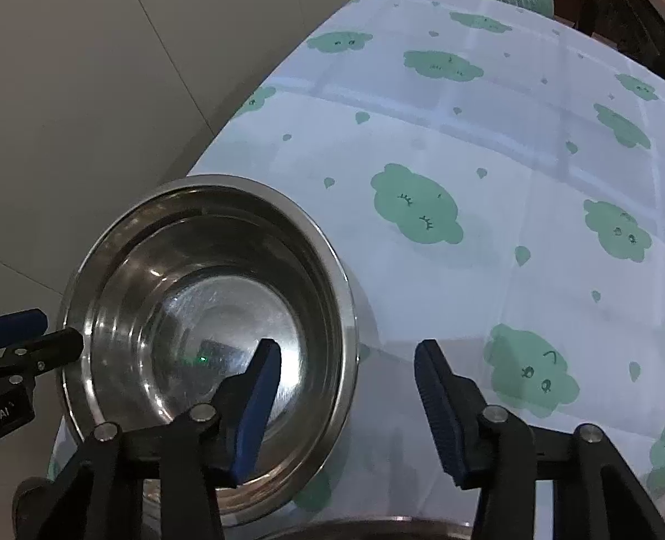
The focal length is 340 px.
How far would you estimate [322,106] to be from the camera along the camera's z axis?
0.255m

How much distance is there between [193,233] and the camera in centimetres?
19.1

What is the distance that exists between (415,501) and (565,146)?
0.895ft

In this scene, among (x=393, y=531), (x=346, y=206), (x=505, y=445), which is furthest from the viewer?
(x=346, y=206)

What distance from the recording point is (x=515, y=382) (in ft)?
0.538

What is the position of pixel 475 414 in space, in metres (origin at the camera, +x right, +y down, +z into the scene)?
(0.037, 0.038, 0.078)

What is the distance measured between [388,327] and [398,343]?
1.1cm

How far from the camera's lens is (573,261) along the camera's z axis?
181 mm

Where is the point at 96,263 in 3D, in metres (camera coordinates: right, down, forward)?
(-0.145, -0.003, 0.172)

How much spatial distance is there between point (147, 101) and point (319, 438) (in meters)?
0.530

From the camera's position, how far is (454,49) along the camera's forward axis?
0.864 ft

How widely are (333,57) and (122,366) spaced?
0.314m

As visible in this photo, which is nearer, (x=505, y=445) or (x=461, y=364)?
(x=505, y=445)

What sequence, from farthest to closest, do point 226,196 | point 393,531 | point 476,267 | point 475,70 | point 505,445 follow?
point 475,70 > point 476,267 > point 226,196 > point 393,531 > point 505,445

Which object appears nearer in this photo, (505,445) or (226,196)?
(505,445)

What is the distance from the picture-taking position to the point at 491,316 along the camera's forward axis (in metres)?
0.180

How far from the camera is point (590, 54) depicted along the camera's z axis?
250mm

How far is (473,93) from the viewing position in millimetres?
239

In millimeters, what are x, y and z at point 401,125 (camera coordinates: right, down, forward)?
(52, -109, 236)

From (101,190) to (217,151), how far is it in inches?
11.91

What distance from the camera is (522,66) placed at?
247 mm

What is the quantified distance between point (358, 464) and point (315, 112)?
252 millimetres
